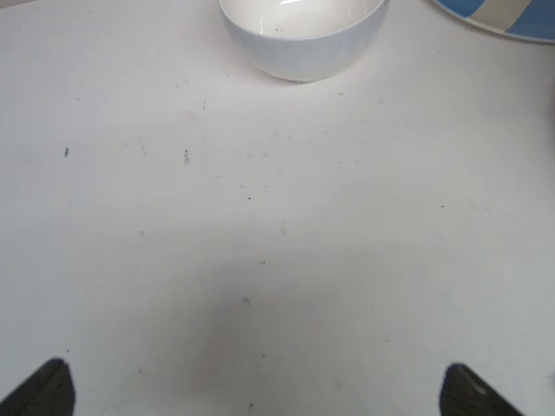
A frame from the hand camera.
**Question:** From the camera, how far is the small white bowl at pixel 304,4, in centimeters? Reply in plain English.
**Answer:** From the look of it, the small white bowl at pixel 304,4 is 29.3 centimeters from the camera.

**Question:** As seen in the photo, which lies farther from the camera: pixel 261,183 or pixel 115,32? Reply in plain English.
**Answer:** Out of pixel 261,183 and pixel 115,32, the one further from the camera is pixel 115,32.

**Question:** In this image, is pixel 370,275 over 30 centimeters away from the camera?
**Answer:** no

**Question:** Can you tell if pixel 370,214 is more than 10 centimeters away from the camera?
**Answer:** yes

